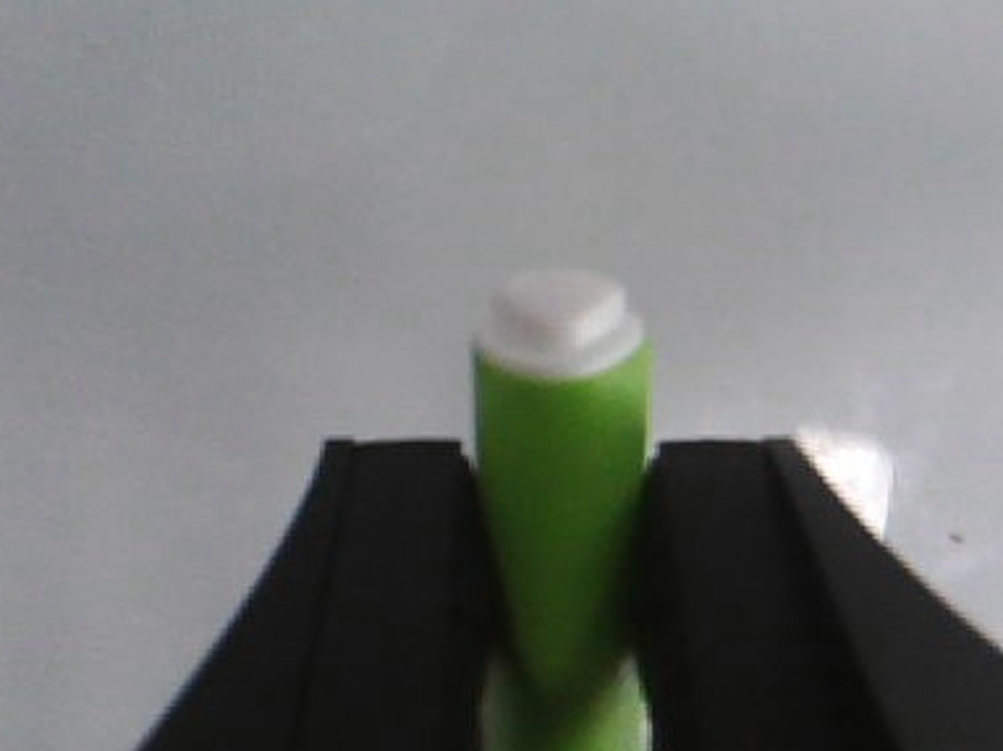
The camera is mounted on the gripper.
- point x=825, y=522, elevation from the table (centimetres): 6.8
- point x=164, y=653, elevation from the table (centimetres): 0.0
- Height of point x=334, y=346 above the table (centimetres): 0.0
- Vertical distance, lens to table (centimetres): 16.0
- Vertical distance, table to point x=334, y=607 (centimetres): 7.6
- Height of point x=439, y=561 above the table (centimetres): 7.1
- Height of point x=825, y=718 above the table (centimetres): 8.5
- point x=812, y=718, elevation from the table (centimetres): 8.5
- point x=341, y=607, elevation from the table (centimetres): 7.6
